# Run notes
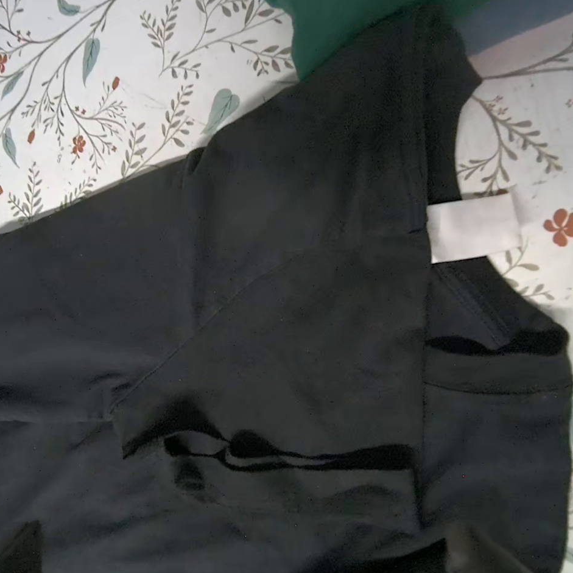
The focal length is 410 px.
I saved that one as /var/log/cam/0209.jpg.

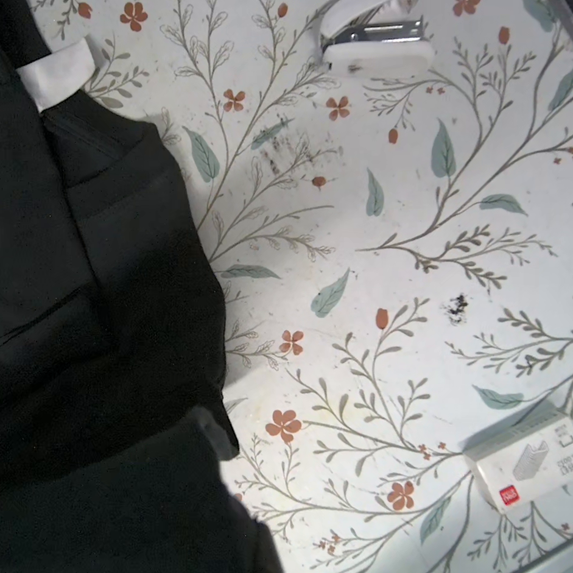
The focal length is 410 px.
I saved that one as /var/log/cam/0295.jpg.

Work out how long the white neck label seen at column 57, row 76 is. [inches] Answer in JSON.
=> {"answer_in": 1.7}
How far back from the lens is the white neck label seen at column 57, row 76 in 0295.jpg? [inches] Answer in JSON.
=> {"answer_in": 9.7}
